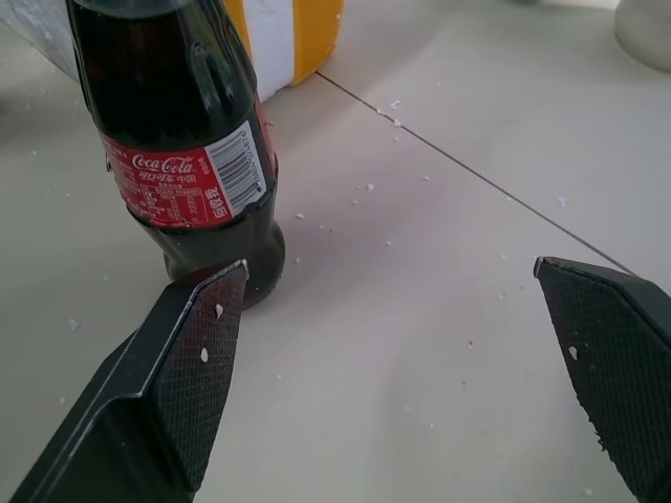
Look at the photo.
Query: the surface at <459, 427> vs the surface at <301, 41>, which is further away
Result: surface at <301, 41>
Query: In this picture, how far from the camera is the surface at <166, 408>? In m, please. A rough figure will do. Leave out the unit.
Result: 0.06
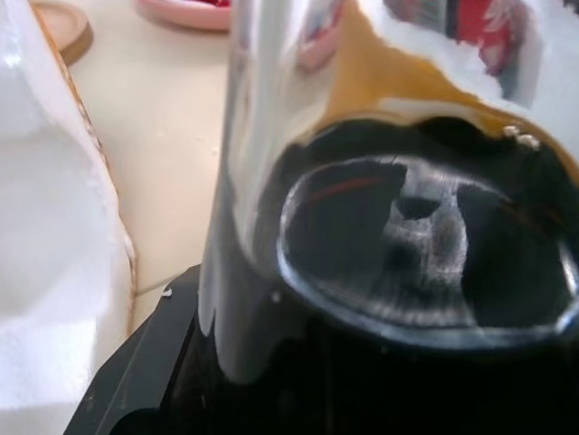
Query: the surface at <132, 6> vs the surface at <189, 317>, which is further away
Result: surface at <132, 6>
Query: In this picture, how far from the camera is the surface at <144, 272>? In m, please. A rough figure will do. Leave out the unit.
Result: 0.20
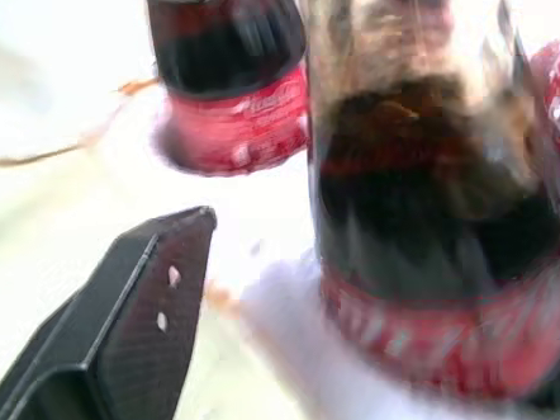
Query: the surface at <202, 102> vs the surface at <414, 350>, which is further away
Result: surface at <202, 102>
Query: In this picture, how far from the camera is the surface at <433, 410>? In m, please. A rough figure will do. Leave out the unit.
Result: 0.10
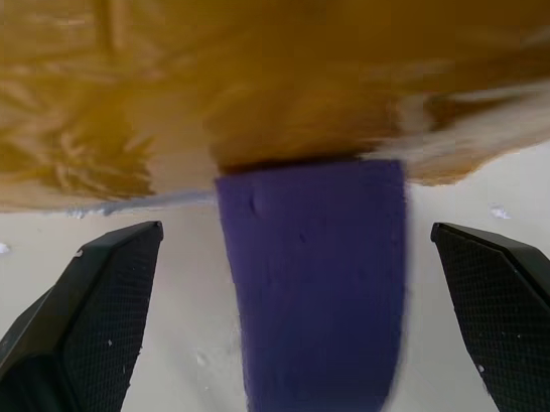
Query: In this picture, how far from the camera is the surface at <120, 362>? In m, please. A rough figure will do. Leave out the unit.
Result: 0.07
